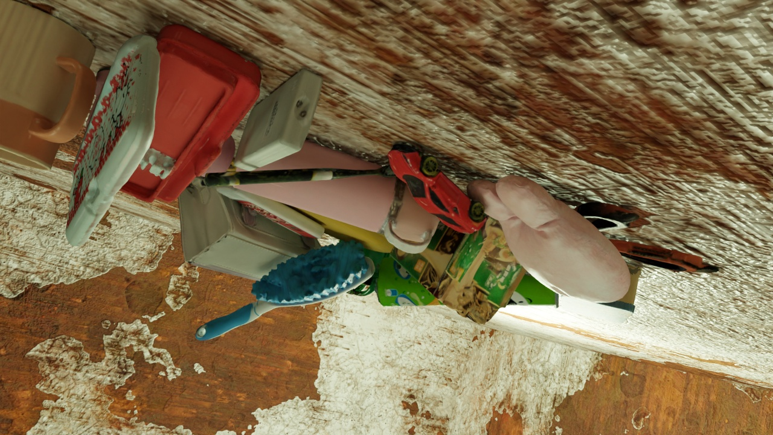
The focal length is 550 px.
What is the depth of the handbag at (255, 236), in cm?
76.3
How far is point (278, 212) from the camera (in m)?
0.66
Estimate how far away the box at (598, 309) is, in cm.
73.4
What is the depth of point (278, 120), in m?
0.42
